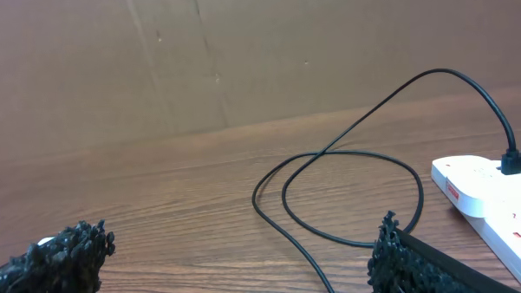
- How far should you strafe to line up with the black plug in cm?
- Approximately 24.5 centimeters right.
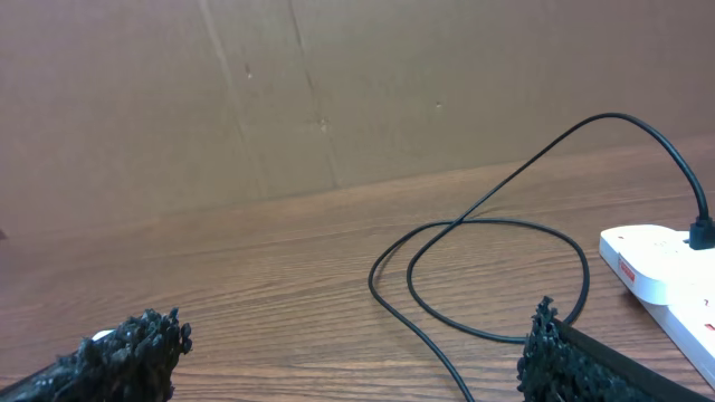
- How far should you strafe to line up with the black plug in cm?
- Approximately 24.5 centimeters right.
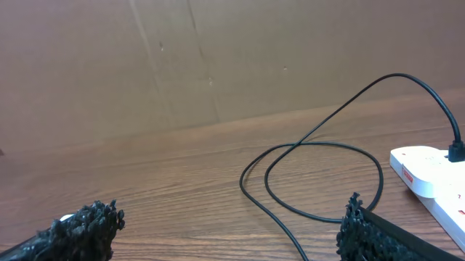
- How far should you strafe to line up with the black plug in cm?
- Approximately 24.5 centimeters right.
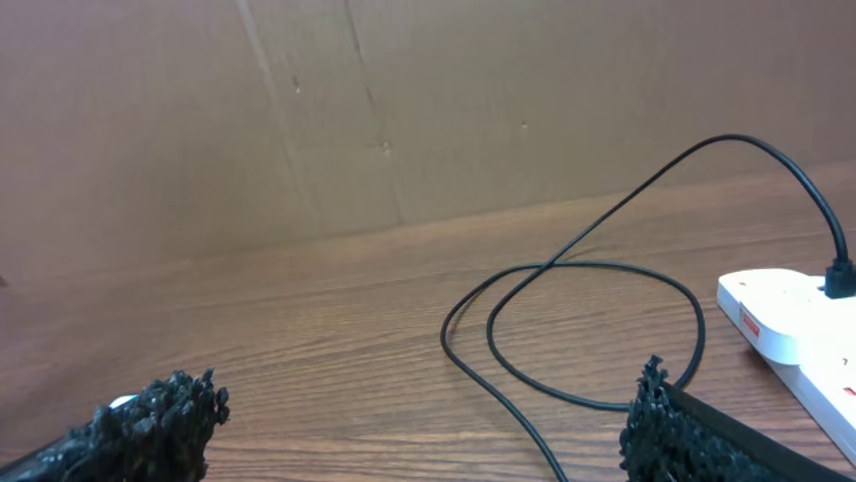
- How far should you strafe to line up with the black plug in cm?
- Approximately 24.3 centimeters right.
